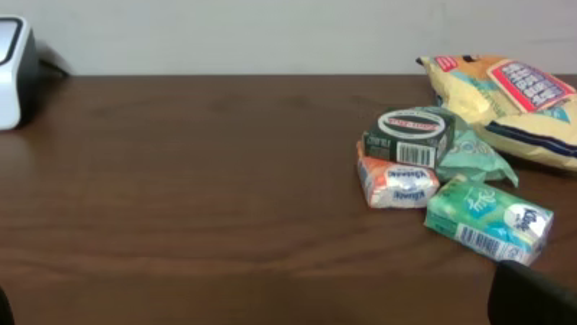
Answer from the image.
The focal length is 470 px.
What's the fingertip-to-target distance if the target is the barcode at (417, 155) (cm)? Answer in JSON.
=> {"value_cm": 32.6}
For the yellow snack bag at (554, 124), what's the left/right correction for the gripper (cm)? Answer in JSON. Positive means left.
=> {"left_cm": -26.5}
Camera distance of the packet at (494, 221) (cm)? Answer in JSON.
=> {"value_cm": 32.7}
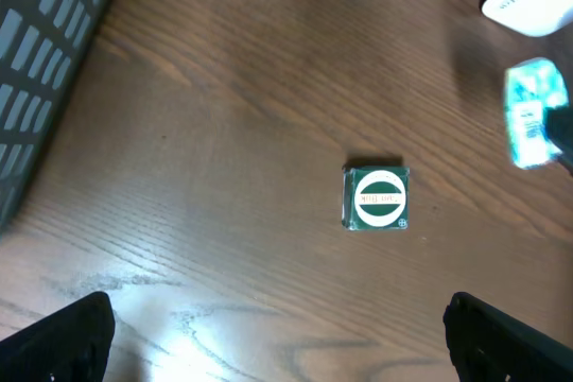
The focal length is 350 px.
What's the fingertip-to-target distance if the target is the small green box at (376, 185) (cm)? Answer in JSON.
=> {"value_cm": 27.0}
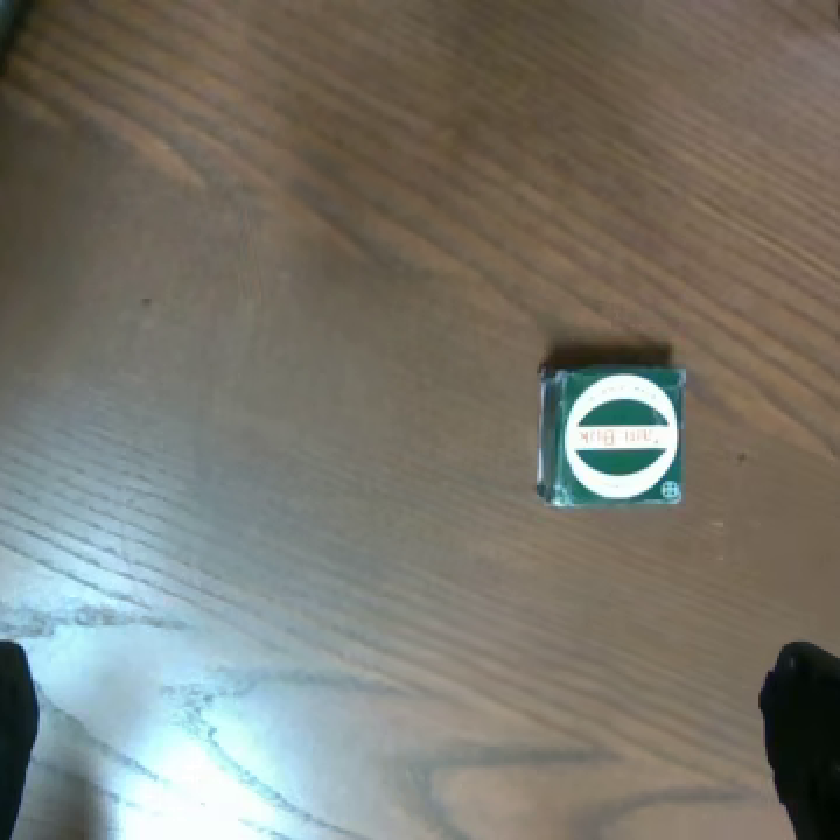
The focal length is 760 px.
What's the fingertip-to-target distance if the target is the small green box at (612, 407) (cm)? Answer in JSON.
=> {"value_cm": 26.9}
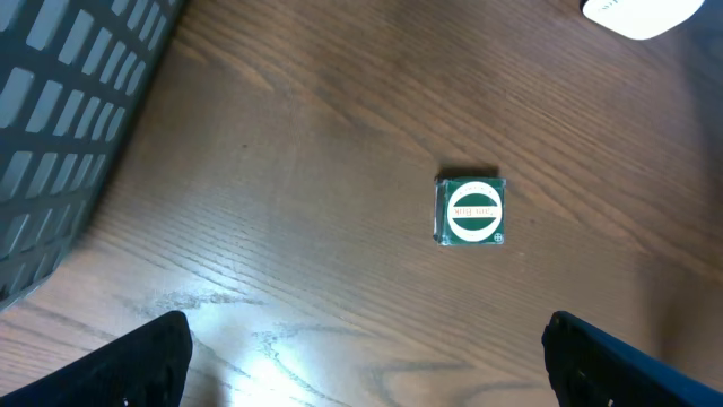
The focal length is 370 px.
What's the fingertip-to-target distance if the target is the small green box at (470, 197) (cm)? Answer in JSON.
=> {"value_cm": 27.0}
